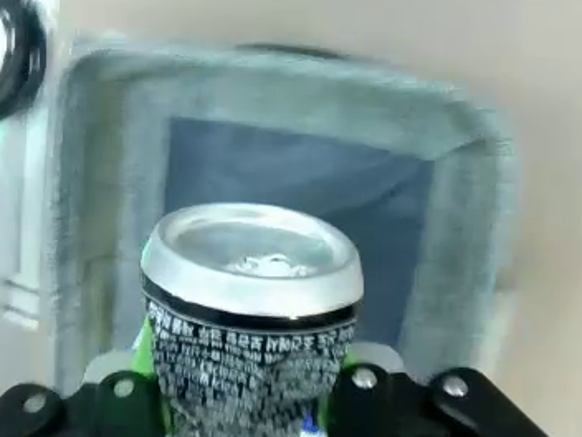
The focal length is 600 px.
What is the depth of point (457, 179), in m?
0.307
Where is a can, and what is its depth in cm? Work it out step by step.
Location: (252, 287)
Endpoints: (152, 355), (344, 355)
Span in pixels = 344 - 152 = 192 px
Actual span ~ 3.8 cm
Depth = focal length * actual span / span in pixels = 600 * 3.8 / 192 = 11.9 cm
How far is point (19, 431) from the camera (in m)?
0.093
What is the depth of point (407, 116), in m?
0.310
